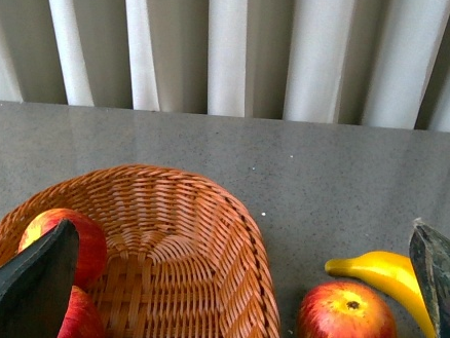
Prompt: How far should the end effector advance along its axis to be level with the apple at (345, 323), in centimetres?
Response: ~11.0 centimetres

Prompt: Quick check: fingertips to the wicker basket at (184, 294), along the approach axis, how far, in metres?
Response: ~0.167 metres

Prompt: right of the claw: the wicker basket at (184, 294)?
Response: No

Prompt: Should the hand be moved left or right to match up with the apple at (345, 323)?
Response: Right

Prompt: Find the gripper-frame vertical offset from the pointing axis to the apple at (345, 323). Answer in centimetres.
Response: 18.1 centimetres down

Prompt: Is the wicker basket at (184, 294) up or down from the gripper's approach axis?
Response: Down

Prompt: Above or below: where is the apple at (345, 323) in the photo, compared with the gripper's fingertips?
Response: Below

